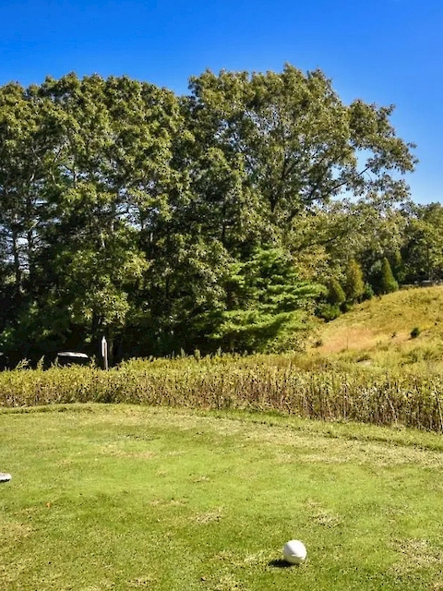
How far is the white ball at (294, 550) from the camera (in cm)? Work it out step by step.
Edge pixels: (295, 539), (295, 564)
Real size ≈ 17.1 cm
Size in pixels = 564 - 539 = 25 px
Focal length ≈ 530 px
Depth = focal length * real size / size in pixels = 530 * 17.1 / 25 = 362.5 cm
